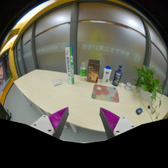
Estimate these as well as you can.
From this vantage point, how far off is the long pale conference table at x=52, y=91?
Depth: 0.590 meters.
Work out how far the brown box at x=93, y=70 is from the camera's viewpoint.
Its depth is about 0.640 meters.
I'm trying to tell which is farther from the camera, the point at x=114, y=43 or the point at x=52, y=70.
the point at x=52, y=70
The point at x=53, y=89 — depth?
Somewhere near 0.618 meters.
How far is the tall green-white tube at x=70, y=64 to the brown box at x=93, y=70?
0.228 meters
